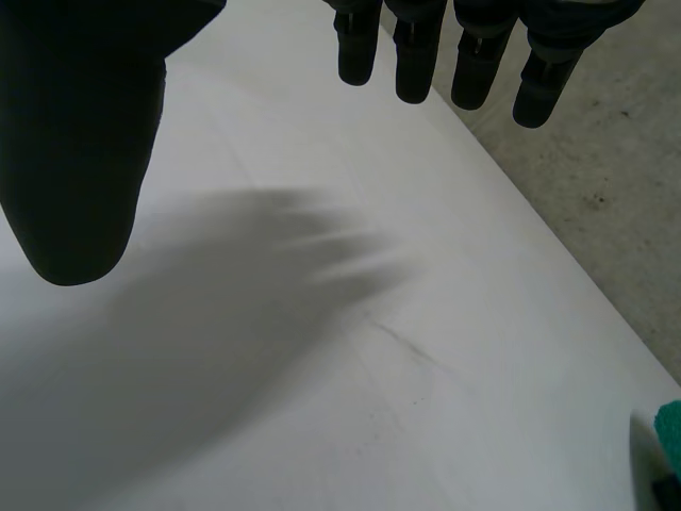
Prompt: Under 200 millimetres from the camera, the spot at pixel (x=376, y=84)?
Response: No.

